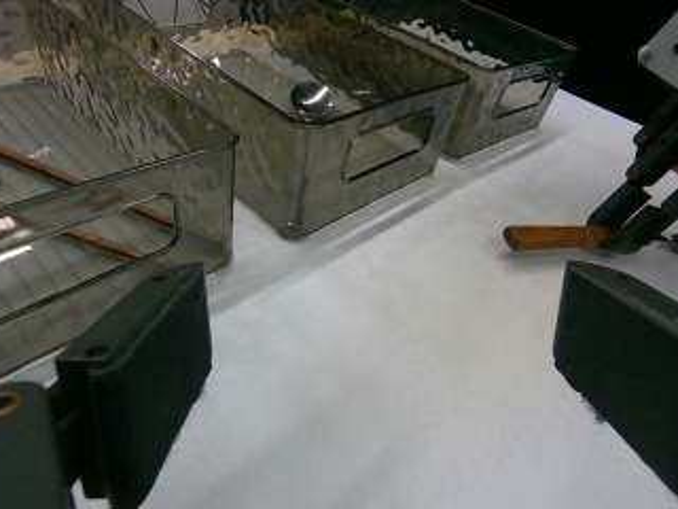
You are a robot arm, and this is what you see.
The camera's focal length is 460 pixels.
**Question:** Less than 9.8 cm from the camera: is that where the surface at [528, 404] is?
**Answer:** Nope.

**Question:** How far does the surface at [583, 79] sit from the surface at [509, 126]?
**Answer:** About 43.3 cm.

**Question:** If I'm looking through this camera, how far away is the surface at [151, 401]?
**Answer:** About 7.3 cm.

**Question:** Estimate how far from the lens the surface at [509, 126] is.
**Answer:** About 40.1 cm.

